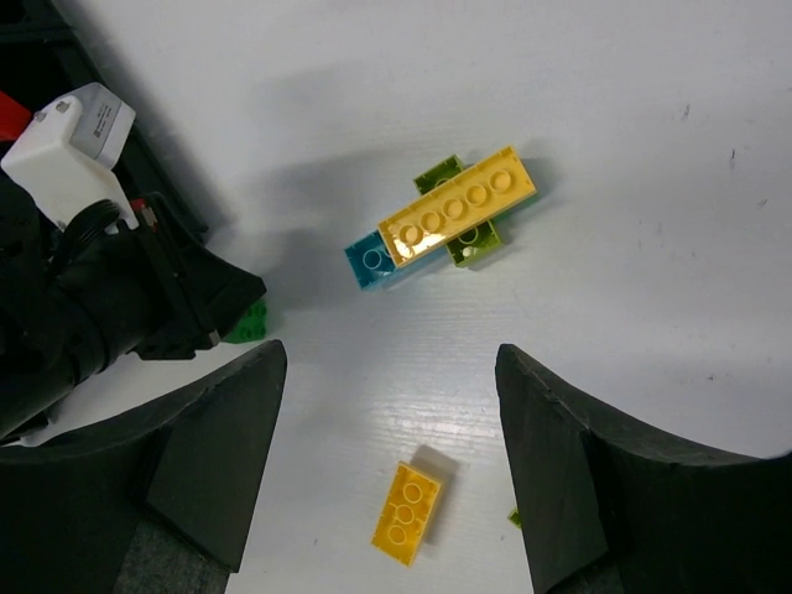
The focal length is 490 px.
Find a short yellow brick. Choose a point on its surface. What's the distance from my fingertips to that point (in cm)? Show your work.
Where the fingertips would meet: at (388, 354), depth ≈ 14.9 cm
Short yellow brick: at (406, 507), depth ≈ 32.1 cm
Forward = object depth − fingertip depth = 32.1 − 14.9 = 17.2 cm
Right of the fingertips ≈ 0.6 cm
Down from the fingertips ≈ 12.3 cm
Distance = √(forward² + right² + down²) = √(17.2² + 0.6² + 12.3²) = 21.2 cm
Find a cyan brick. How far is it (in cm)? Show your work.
Position in the image: (369, 262)
Edge pixels: (359, 240), (380, 282)
Apparent size = √((380 − 359)² + (282 − 240)²) = 47 px
Real size ≈ 3.2 cm
Distance from the camera = focal length × real size ÷ apparent size = 490 × 3.2 ÷ 47 = 33.4 cm
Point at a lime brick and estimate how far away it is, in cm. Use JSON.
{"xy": [474, 245], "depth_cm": 30.6}
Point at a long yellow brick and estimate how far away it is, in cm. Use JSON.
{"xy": [458, 210], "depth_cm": 29.6}
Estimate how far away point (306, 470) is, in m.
0.374
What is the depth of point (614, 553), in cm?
6.6
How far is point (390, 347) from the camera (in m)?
0.346
